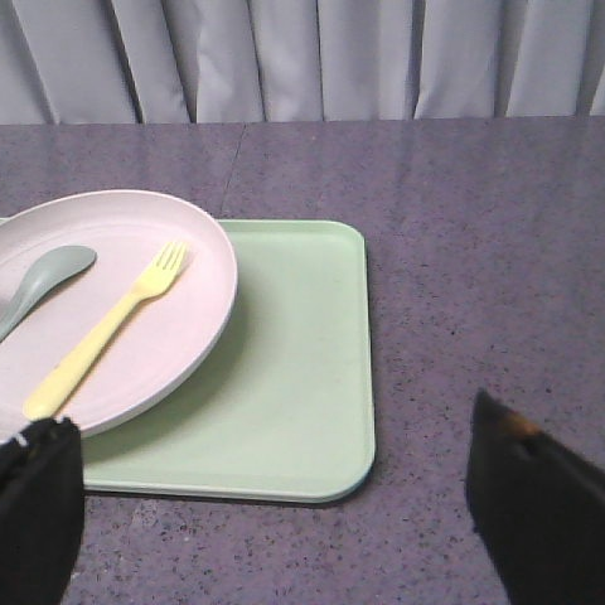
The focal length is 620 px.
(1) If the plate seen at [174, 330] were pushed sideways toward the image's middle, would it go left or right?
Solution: right
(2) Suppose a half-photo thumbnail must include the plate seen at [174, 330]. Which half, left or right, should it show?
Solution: left
